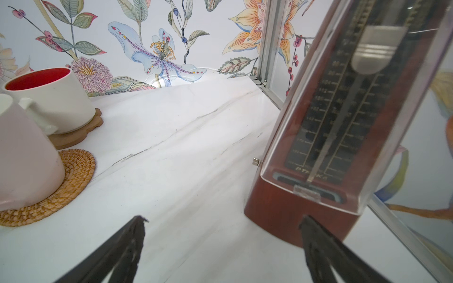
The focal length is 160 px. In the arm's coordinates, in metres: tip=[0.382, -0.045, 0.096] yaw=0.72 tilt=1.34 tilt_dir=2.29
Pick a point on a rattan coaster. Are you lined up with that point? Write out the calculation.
Rattan coaster: at (61, 191)
Where the gripper would land if lowered vertically: (223, 267)
Offset right in the image ≈ -0.204 m
Offset up in the image ≈ 0.070 m
Image right, in the arm's axes = (cos(yaw), sin(yaw)) = (cos(0.72), sin(0.72)) = (0.752, 0.659)
Image up, in the arm's axes = (-sin(yaw), cos(yaw)) = (-0.659, 0.752)
Move = offset right * image right + offset up * image up = -0.204 * (0.752, 0.659) + 0.070 * (-0.659, 0.752) = (-0.200, -0.082) m
New position = tip + move = (0.382, -0.045) + (-0.200, -0.082) = (0.182, -0.127) m
Length of the move = sqrt((-0.200)^2 + (-0.082)^2) = 0.216 m
Lined up (within 0.02 m)? 0.216 >= 0.02, so no
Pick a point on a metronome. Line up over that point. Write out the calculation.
Metronome: at (343, 122)
Where the gripper would land if lowered vertically: (223, 267)
Offset right in the image ≈ 0.079 m
Offset up in the image ≈ 0.043 m
Image right, in the arm's axes = (cos(yaw), sin(yaw)) = (cos(0.72), sin(0.72)) = (0.752, 0.659)
Image up, in the arm's axes = (-sin(yaw), cos(yaw)) = (-0.659, 0.752)
Move = offset right * image right + offset up * image up = 0.079 * (0.752, 0.659) + 0.043 * (-0.659, 0.752) = (0.031, 0.084) m
New position = tip + move = (0.382, -0.045) + (0.031, 0.084) = (0.413, 0.039) m
Length of the move = sqrt(0.031^2 + 0.084^2) = 0.090 m
Already lined up (within 0.02 m)? 0.090 >= 0.02, so no
